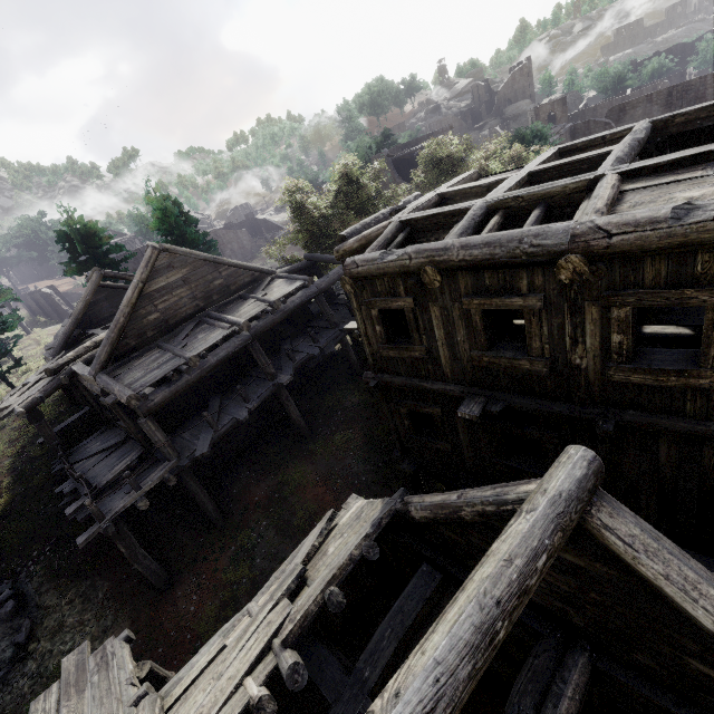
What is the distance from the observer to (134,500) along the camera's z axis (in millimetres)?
10883

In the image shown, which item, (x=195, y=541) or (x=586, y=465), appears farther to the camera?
(x=195, y=541)

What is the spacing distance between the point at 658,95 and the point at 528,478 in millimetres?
62954

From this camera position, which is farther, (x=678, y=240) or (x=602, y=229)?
(x=602, y=229)

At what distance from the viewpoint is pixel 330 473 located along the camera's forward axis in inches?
553

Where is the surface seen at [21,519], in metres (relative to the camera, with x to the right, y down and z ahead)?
(-14.09, 6.82, 15.00)

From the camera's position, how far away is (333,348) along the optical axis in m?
16.1

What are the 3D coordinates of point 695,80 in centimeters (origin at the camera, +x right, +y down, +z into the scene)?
(4096, -3340, 4319)

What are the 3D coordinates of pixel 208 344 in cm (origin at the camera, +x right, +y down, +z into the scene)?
(-541, -47, 1296)

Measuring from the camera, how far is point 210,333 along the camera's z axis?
13617 millimetres

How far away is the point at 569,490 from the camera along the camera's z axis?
3.53 m

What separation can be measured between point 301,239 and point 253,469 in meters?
11.9

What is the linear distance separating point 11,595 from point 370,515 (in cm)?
1473

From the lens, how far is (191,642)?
10422 mm

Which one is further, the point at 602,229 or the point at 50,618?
the point at 50,618

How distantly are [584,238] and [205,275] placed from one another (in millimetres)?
13977

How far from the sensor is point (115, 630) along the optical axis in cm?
1111

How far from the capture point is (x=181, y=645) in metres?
10.4

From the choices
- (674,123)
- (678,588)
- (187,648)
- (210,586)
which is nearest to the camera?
(678,588)

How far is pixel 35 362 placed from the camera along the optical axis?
31.6m

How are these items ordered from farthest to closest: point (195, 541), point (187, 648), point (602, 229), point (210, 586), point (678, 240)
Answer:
1. point (195, 541)
2. point (210, 586)
3. point (187, 648)
4. point (602, 229)
5. point (678, 240)

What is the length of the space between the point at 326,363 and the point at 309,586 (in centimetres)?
1430

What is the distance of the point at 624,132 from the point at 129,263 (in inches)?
1979
